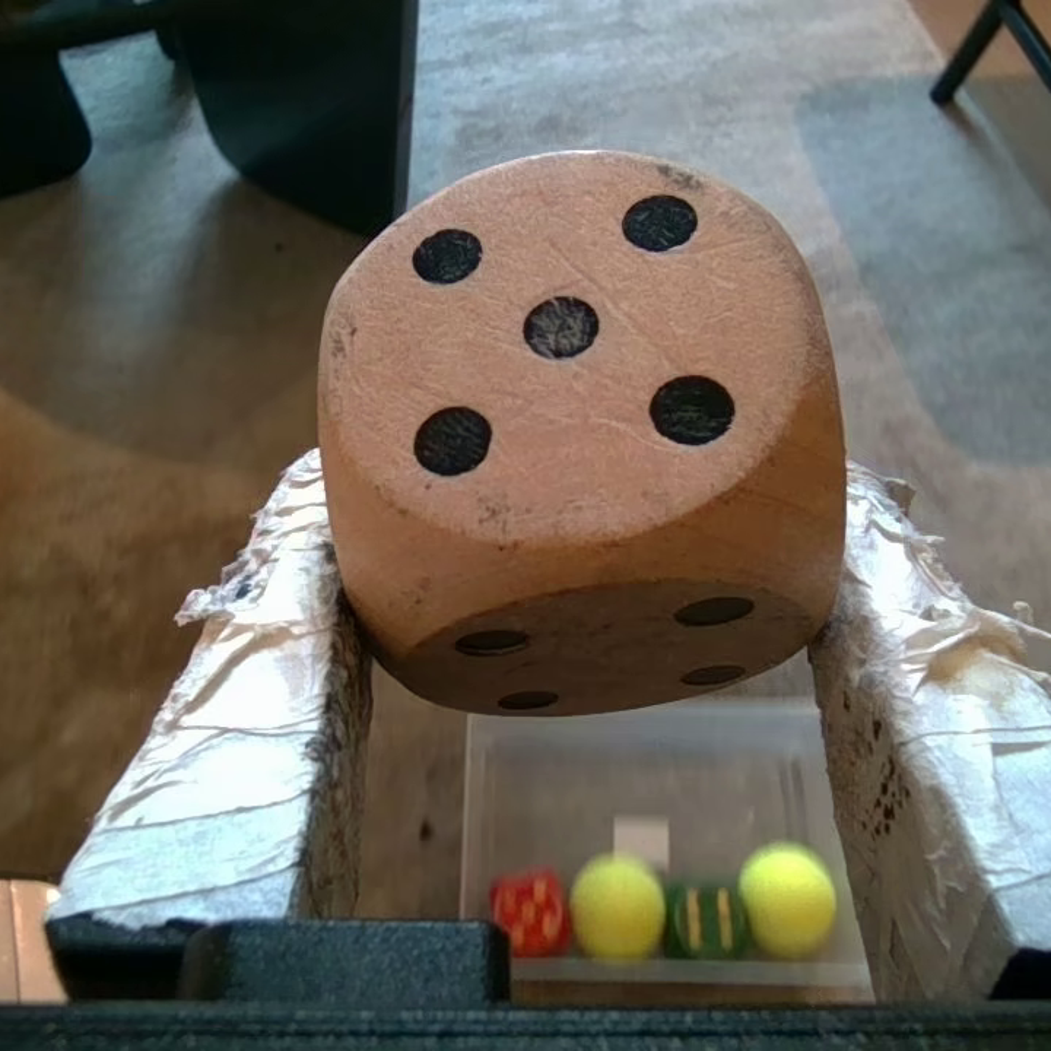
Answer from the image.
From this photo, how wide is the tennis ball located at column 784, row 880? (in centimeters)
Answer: 5.9 centimeters
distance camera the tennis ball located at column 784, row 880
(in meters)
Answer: 0.635 meters
